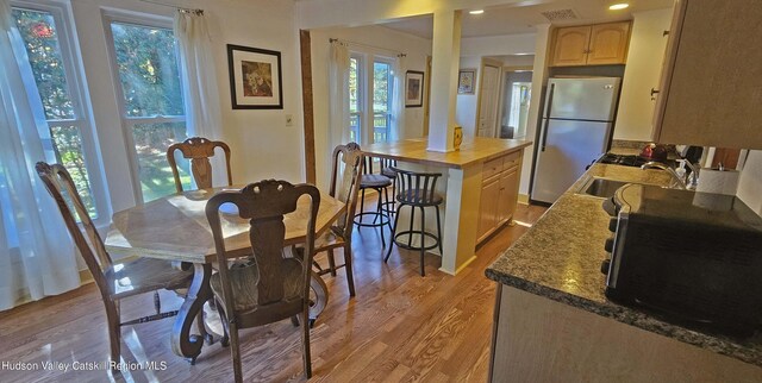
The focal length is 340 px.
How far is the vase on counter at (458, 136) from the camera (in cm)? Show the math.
Edges: (458, 125), (457, 150)
Physical size ≈ 22.7 cm
Size in pixels = √((458 − 457)² + (150 − 125)²) = 25 px
Distance = focal length × physical size ÷ size in pixels = 340 × 22.7 ÷ 25 = 308.7 cm
